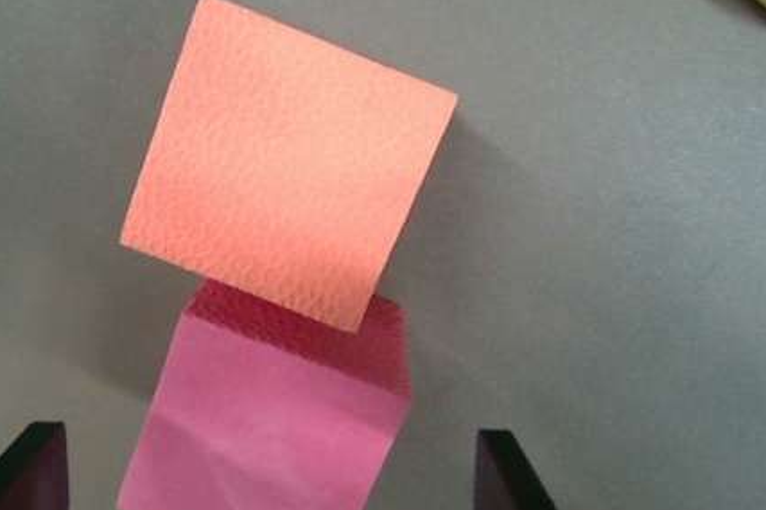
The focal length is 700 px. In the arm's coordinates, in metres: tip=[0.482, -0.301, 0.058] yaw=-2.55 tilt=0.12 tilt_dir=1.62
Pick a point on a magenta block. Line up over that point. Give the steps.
Magenta block: pixel (266, 453)
Going straight down, the gripper lands at: (276, 446)
Offset right in the image ≈ -0.003 m
Offset up in the image ≈ -0.002 m
Image right, in the arm's axes = (cos(yaw), sin(yaw)) = (cos(-2.55), sin(-2.55)) = (-0.830, -0.558)
Image up, in the arm's axes = (-sin(yaw), cos(yaw)) = (0.558, -0.830)
Move = offset right × image right + offset up × image up = -0.003 × (-0.830, -0.558) + (-0.002) × (0.558, -0.830) = (0.001, 0.003) m
Goal = tip + move = (0.482, -0.301) + (0.001, 0.003) = (0.483, -0.298) m
Length of the move = √(0.001² + 0.003²) = 0.003 m
Lined up before moving (within 0.02 m)? 0.003 < 0.02, so yes
